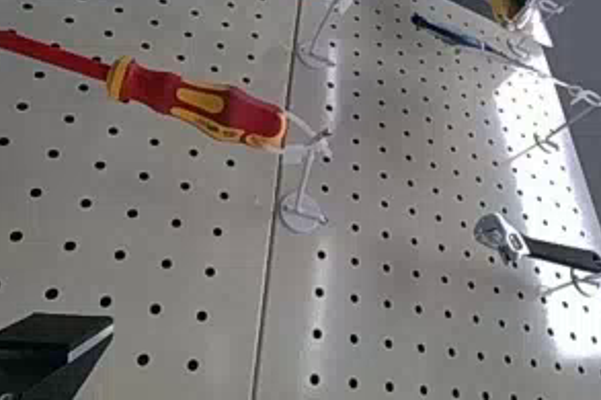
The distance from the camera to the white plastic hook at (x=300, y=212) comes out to 35 centimetres.
